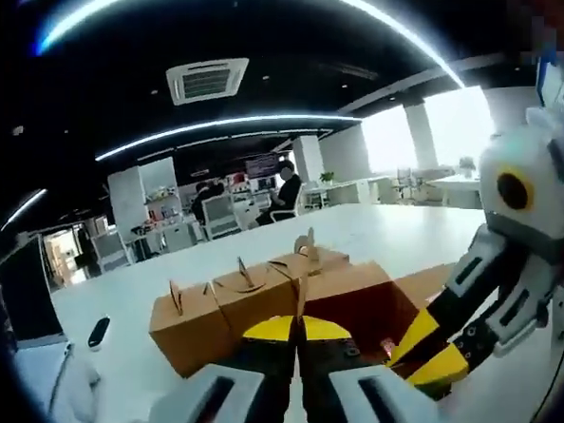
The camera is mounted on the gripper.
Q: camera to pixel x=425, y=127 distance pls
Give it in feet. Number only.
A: 11.0
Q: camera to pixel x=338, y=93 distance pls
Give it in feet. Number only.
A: 11.3
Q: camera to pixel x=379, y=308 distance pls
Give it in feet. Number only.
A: 0.6
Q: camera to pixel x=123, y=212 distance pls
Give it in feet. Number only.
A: 11.8
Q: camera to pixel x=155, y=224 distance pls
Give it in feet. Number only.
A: 9.5
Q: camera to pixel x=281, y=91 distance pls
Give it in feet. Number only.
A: 9.9
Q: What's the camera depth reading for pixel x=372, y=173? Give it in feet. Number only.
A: 16.0
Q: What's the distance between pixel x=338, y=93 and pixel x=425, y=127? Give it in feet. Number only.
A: 6.9
